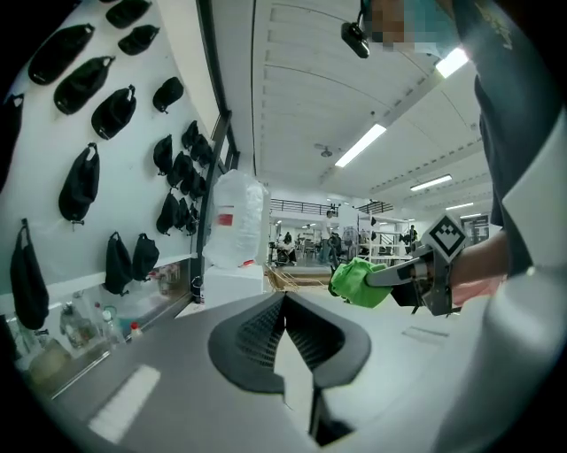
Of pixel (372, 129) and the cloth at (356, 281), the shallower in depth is the cloth at (356, 281).
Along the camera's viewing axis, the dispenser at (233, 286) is 0.56 metres out.
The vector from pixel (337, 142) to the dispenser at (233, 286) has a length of 2.74 metres.
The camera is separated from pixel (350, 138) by 1.99 metres.
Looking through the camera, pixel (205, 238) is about 1.18 metres away.
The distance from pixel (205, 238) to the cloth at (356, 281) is 1.31 metres.
